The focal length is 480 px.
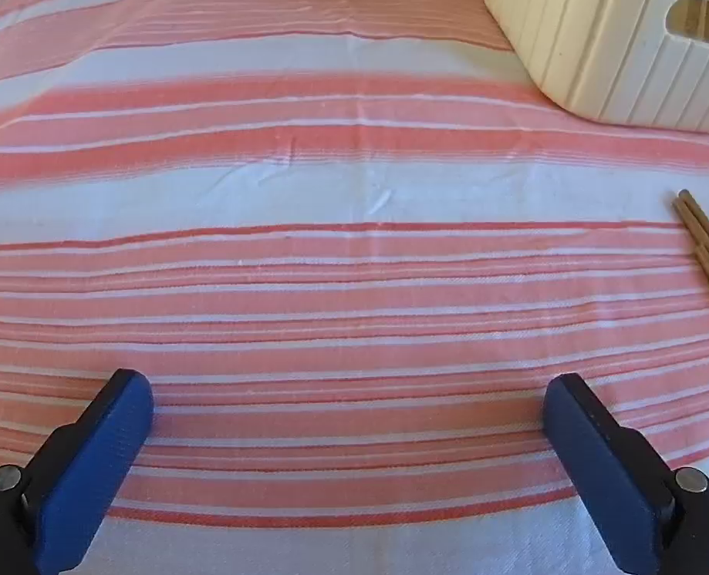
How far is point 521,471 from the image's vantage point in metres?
0.10

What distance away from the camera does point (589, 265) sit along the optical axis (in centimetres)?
13.4

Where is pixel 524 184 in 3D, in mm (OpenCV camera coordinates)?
(57, -34, 149)

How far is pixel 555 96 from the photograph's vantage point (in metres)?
0.17

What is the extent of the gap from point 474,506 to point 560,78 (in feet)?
0.52

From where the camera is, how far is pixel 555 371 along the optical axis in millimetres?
117

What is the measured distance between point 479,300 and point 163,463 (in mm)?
91

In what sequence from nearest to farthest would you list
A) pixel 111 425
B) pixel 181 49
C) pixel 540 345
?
pixel 111 425 → pixel 540 345 → pixel 181 49

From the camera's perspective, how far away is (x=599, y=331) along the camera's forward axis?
12.2 centimetres

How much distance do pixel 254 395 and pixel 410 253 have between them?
0.191ft

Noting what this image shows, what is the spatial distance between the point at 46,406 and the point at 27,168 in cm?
9.9

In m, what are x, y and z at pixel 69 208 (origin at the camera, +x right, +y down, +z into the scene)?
(-0.097, -0.025, 0.140)

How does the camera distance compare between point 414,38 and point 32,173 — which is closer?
point 32,173

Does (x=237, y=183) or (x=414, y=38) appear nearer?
(x=237, y=183)

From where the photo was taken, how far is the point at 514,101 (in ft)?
0.57

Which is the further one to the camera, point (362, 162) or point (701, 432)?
point (362, 162)

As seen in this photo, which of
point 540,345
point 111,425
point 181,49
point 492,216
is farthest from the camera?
point 181,49

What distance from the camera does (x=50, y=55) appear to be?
0.628ft

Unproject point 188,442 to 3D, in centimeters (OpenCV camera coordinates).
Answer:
(-3.9, 3.8, 10.5)

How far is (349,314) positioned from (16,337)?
0.10 metres

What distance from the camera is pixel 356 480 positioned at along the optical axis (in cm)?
10.3

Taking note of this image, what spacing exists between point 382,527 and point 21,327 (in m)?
0.11

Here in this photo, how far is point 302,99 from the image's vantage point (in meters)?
0.17
